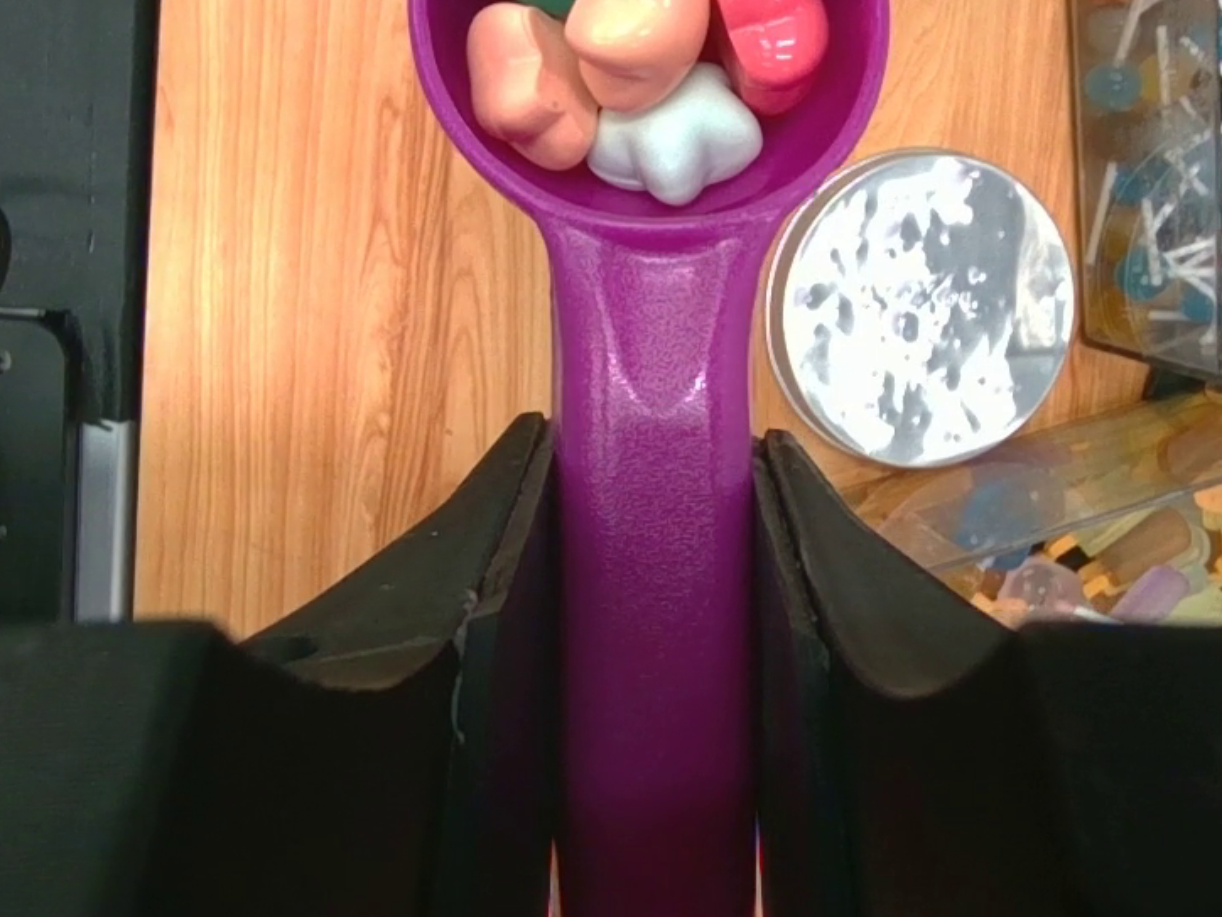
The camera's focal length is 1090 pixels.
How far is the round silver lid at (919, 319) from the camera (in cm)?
29.1
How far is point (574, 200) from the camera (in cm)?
11.4
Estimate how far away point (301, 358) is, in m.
0.270
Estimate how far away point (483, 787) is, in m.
0.076
